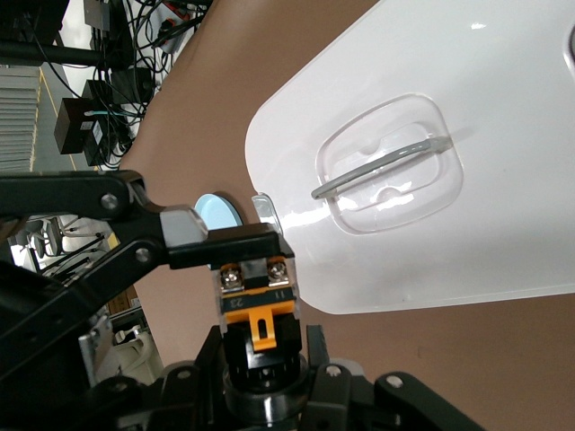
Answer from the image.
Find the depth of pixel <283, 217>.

about 38.5 cm

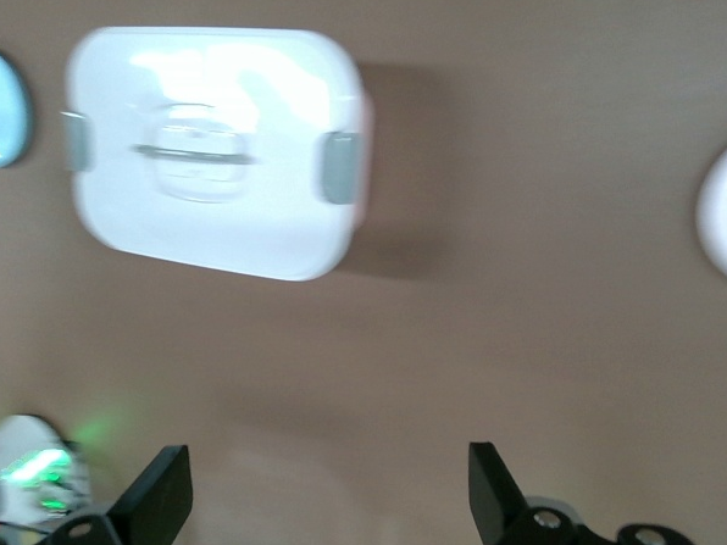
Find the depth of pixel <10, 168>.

about 78.4 cm

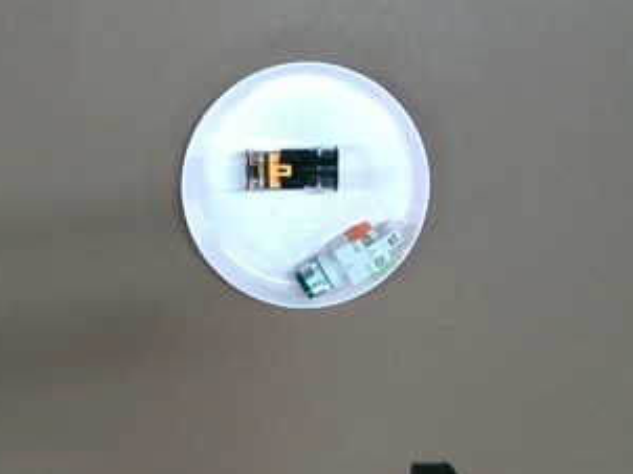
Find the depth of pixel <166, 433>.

about 65.2 cm

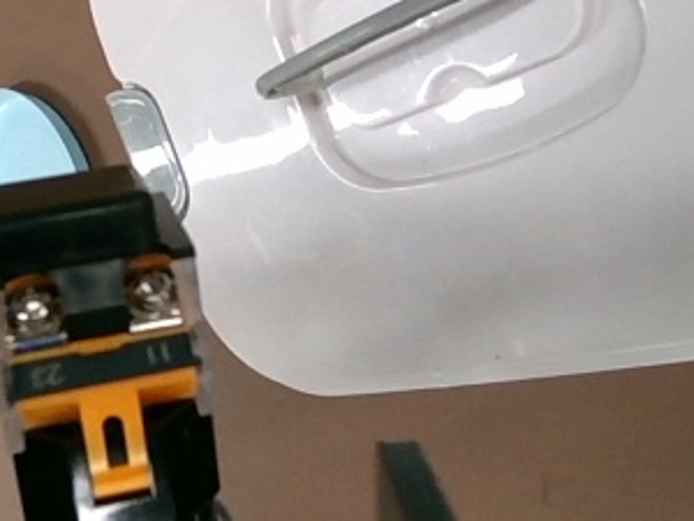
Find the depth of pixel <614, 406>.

about 47.5 cm

